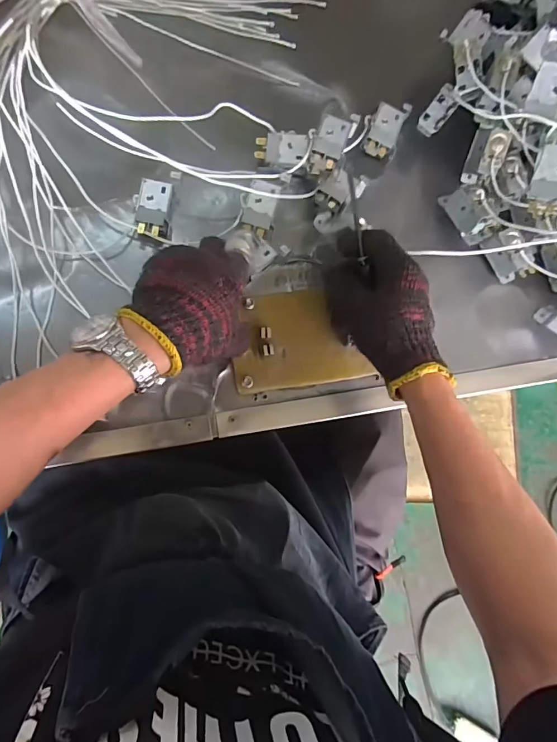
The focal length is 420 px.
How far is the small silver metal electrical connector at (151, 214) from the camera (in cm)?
43.3
